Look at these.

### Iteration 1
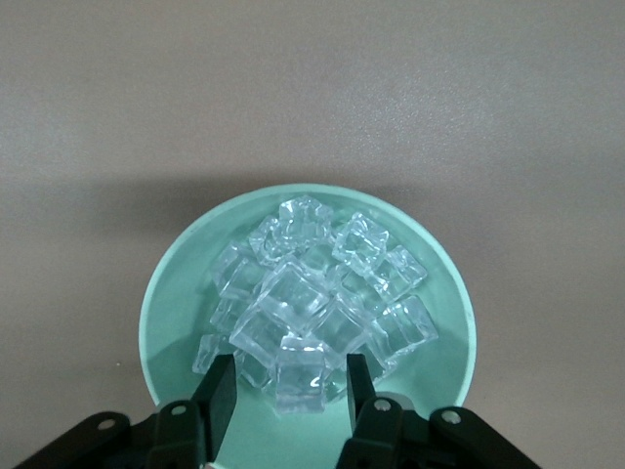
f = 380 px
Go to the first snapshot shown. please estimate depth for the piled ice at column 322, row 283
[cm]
17.3 cm


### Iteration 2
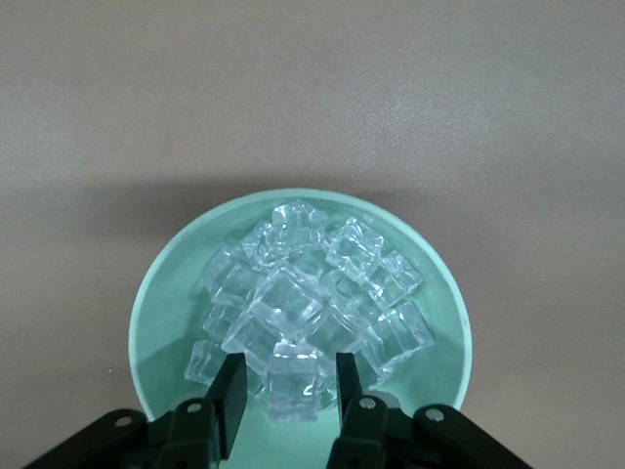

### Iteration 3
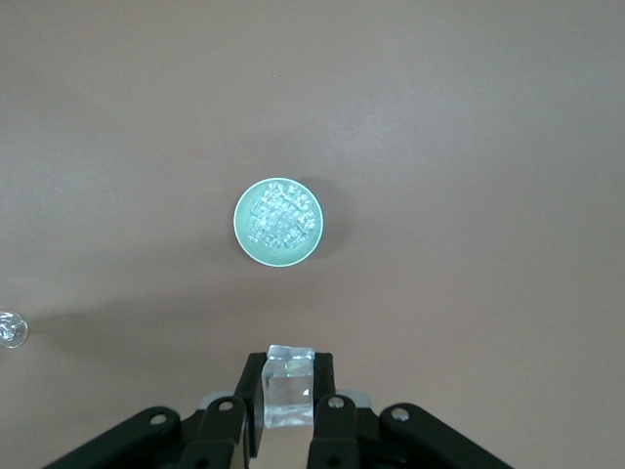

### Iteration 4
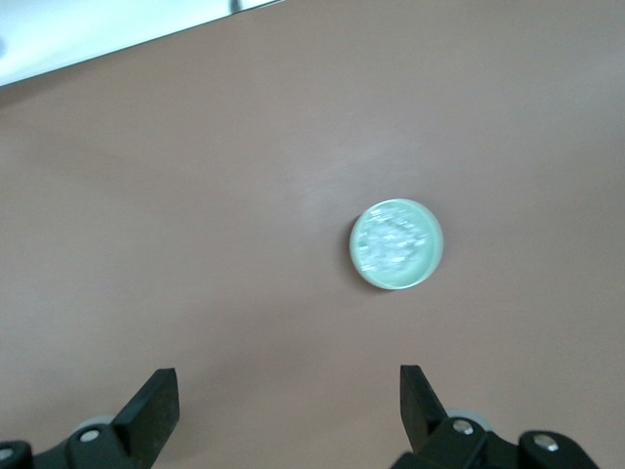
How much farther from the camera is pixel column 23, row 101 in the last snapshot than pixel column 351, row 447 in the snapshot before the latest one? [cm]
48.8 cm

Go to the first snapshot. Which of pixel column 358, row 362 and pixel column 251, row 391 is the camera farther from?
pixel column 251, row 391

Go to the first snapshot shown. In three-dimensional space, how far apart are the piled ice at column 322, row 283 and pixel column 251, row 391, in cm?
6.7 cm

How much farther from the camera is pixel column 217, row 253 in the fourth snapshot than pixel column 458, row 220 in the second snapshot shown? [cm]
40.9 cm

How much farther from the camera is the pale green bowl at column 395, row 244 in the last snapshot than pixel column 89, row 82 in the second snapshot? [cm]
40.9 cm

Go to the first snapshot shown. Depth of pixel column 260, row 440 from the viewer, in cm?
17.8 cm

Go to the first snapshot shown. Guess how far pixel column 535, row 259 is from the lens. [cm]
19.4 cm

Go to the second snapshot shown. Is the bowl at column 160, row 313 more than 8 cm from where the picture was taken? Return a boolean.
true

